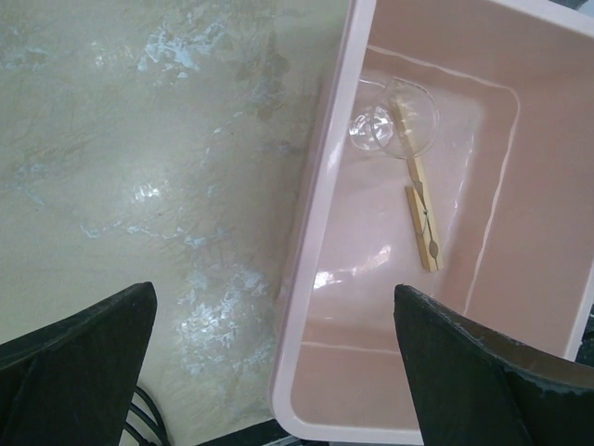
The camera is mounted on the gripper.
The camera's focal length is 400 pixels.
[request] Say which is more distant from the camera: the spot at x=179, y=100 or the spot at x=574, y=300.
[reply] spot at x=179, y=100
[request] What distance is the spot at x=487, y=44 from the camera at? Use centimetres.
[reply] 28.0
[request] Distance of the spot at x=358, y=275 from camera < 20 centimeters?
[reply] No
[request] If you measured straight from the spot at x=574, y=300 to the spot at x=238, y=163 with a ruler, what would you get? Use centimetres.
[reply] 28.1
